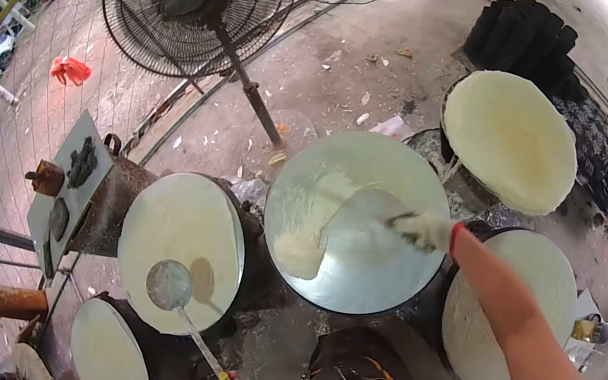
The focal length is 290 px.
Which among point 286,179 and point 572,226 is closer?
point 286,179

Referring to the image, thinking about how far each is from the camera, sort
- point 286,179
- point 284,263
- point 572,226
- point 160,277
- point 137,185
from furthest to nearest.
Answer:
point 572,226
point 137,185
point 286,179
point 284,263
point 160,277

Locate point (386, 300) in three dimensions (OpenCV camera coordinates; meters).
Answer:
(0.162, 0.220, 0.534)

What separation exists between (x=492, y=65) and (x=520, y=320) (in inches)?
61.05

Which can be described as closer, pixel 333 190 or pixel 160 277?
pixel 160 277

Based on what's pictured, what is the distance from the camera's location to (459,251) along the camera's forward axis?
0.430 m

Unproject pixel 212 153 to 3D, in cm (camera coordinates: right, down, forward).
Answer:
(-54.8, -22.1, 166.7)

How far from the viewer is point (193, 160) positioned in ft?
5.487

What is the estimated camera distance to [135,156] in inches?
73.42

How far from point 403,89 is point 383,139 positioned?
1173 mm

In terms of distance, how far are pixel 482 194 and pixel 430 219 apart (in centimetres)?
46.5

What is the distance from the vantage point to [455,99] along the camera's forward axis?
604 millimetres

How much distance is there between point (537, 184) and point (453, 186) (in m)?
0.355

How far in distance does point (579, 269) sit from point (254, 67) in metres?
2.520

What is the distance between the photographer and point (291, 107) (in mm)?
1637

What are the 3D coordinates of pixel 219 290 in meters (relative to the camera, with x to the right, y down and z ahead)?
(-0.196, 0.216, 0.603)

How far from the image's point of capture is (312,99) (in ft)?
5.418

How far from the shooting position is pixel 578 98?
1251 millimetres

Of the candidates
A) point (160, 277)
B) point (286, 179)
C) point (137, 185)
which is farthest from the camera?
point (137, 185)

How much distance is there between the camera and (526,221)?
1.277m

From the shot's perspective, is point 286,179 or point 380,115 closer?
point 286,179

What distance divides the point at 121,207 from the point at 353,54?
159.2cm

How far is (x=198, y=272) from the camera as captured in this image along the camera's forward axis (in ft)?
2.021
